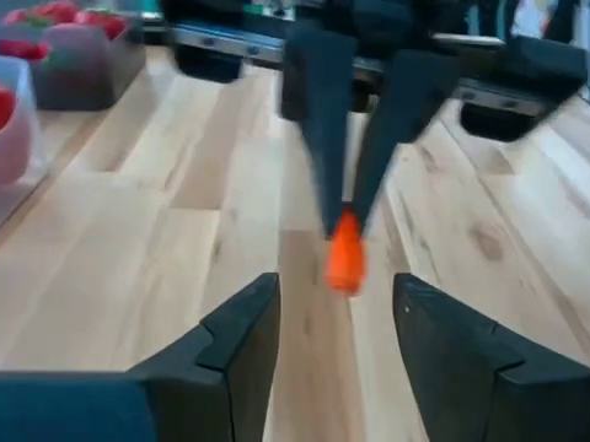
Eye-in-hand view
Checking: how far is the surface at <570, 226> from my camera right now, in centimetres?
approx. 30.6 centimetres

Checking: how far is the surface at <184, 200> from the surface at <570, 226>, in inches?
approx. 11.9 inches

